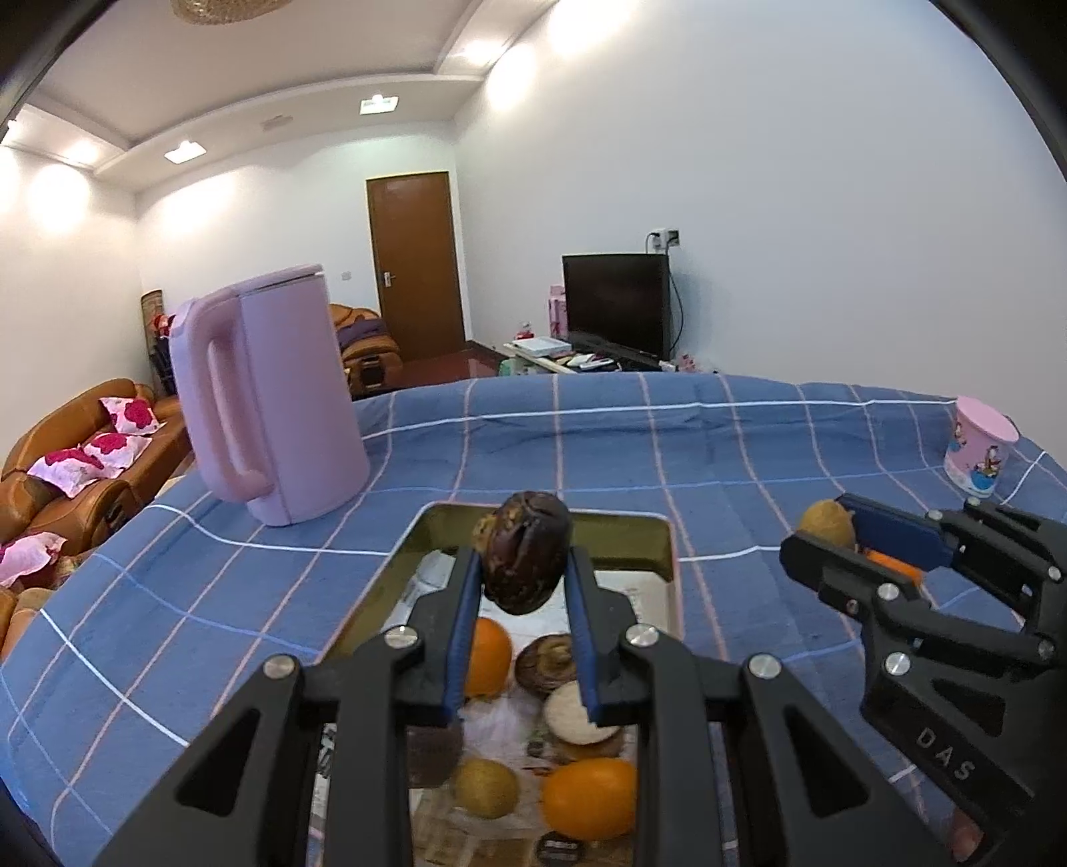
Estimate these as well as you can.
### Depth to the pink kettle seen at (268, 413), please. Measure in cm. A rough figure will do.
About 28cm from the camera.

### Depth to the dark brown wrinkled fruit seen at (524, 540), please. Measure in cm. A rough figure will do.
About 11cm from the camera.

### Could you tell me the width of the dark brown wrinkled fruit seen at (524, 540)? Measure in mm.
My estimate is 25mm.

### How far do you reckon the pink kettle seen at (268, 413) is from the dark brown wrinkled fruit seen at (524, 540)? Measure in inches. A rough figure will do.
My estimate is 11in.

